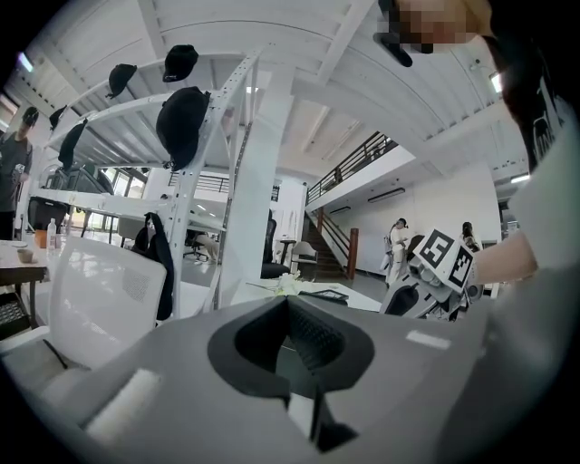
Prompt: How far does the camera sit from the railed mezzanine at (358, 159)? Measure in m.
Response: approx. 3.626 m

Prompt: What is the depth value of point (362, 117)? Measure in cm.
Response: approx. 133.1 cm

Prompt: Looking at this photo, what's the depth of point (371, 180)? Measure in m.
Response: approx. 2.996 m

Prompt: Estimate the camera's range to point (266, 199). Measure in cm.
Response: approx. 79.2 cm

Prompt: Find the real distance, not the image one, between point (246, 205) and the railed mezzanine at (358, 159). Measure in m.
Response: approx. 4.214 m

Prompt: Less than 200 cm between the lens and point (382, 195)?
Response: no

